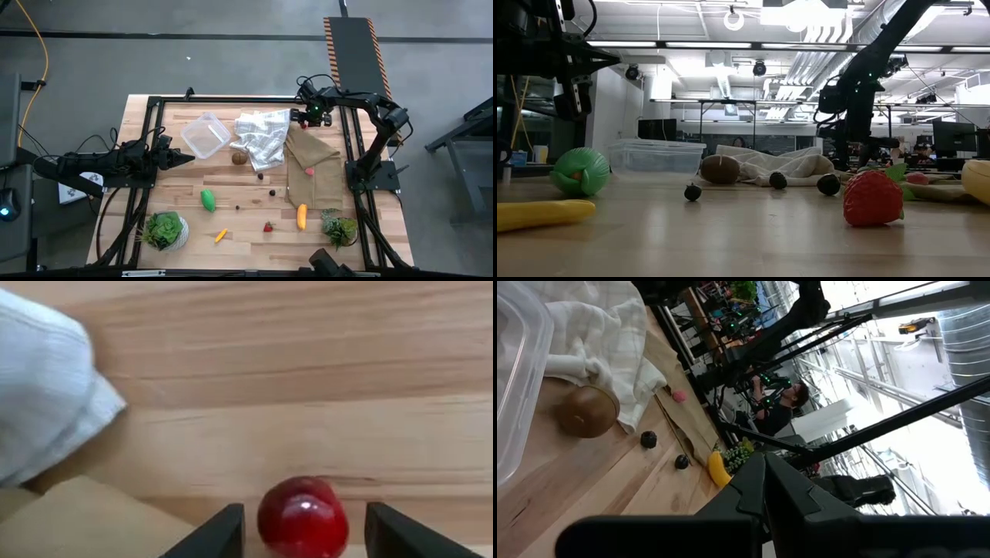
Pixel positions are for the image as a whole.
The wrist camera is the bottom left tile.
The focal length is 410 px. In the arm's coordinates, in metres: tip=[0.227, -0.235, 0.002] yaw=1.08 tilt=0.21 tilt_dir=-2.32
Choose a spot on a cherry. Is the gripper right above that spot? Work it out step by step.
Cherry: at (301, 520)
Where the gripper would land: (311, 517)
Offset right in the picture ≈ -0.002 m
Offset up in the picture ≈ 0.002 m
Picture right, in the arm's axes = (cos(yaw), sin(yaw)) = (cos(1.08), sin(1.08)) = (0.471, 0.882)
Picture up, in the arm's axes = (-sin(yaw), cos(yaw)) = (-0.882, 0.471)
Move = offset right · picture right + offset up · picture up = -0.002 · (0.471, 0.882) + 0.002 · (-0.882, 0.471) = (-0.003, -0.001) m
New position = tip + move = (0.227, -0.235) + (-0.003, -0.001) = (0.224, -0.236) m
Distance to move = √((-0.003)² + (-0.001)²) = 0.003 m
Lined up (within 0.02 m)? 0.003 < 0.02, so yes
